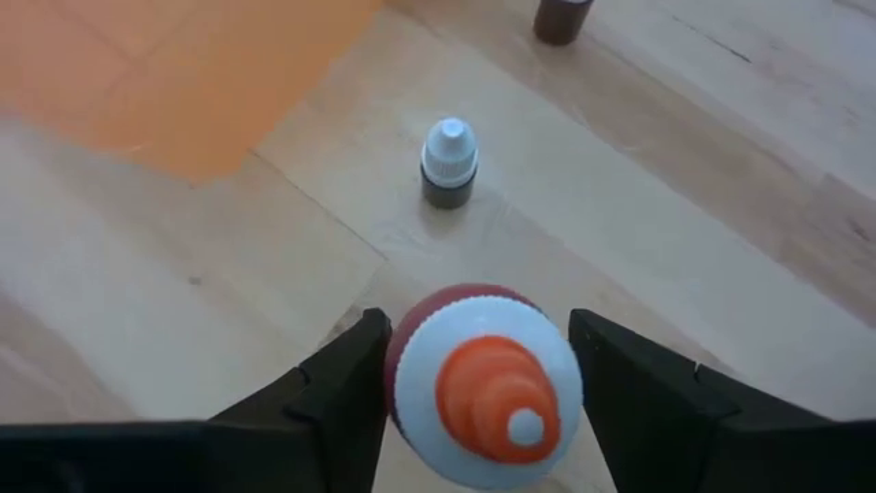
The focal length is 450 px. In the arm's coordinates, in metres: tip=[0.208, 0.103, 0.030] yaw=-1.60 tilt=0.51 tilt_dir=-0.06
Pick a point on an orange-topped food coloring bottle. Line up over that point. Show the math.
Orange-topped food coloring bottle: pixel (487, 384)
Spot straight below the gripper: (483, 325)
Error right in the image ≈ -0.005 m
Error up in the image ≈ -0.007 m
Image right, in the arm's axes = (cos(yaw), sin(yaw)) = (cos(-1.60), sin(-1.60)) = (-0.029, -1.000)
Image up, in the arm's axes = (-sin(yaw), cos(yaw)) = (1.000, -0.029)
Move = error right × image right + error up × image up = -0.005 × (-0.029, -1.000) + (-0.007) × (1.000, -0.029) = (-0.007, 0.005) m
Goal = tip + move = (0.208, 0.103) + (-0.007, 0.005) = (0.201, 0.108) m
Distance to move = √((-0.007)² + 0.005²) = 0.009 m
Already lined up (within 0.02 m)? 0.009 < 0.02, so yes
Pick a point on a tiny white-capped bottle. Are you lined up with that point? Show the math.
Tiny white-capped bottle: pixel (448, 162)
Spot straight below the gripper: (483, 325)
Error right in the image ≈ -0.008 m
Error up in the image ≈ 0.047 m
Image right, in the arm's axes = (cos(yaw), sin(yaw)) = (cos(-1.60), sin(-1.60)) = (-0.029, -1.000)
Image up, in the arm's axes = (-sin(yaw), cos(yaw)) = (1.000, -0.029)
Move = error right × image right + error up × image up = -0.008 × (-0.029, -1.000) + 0.047 × (1.000, -0.029) = (0.047, 0.007) m
Goal = tip + move = (0.208, 0.103) + (0.047, 0.007) = (0.255, 0.110) m
Distance to move = √(0.047² + 0.007²) = 0.048 m
Lined up (within 0.02 m)? 0.048 ≥ 0.02, so no
